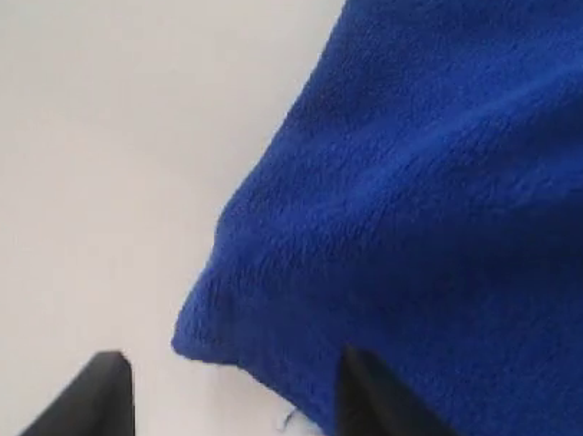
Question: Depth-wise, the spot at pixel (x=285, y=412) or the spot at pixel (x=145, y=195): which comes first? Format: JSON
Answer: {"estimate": "spot at pixel (x=285, y=412)"}

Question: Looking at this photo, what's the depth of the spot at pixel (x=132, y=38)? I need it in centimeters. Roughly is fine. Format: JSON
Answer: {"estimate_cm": 27}

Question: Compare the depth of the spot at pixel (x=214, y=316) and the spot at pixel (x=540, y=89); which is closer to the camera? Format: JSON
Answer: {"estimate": "spot at pixel (x=540, y=89)"}

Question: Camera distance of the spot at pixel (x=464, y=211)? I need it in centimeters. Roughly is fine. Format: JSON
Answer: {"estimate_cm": 18}

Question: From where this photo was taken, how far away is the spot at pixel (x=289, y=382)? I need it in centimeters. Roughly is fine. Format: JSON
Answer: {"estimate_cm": 20}

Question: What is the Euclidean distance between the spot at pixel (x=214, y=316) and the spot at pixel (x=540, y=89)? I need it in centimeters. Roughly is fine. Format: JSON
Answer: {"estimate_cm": 11}

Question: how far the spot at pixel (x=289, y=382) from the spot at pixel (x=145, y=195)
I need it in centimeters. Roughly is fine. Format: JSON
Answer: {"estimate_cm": 10}

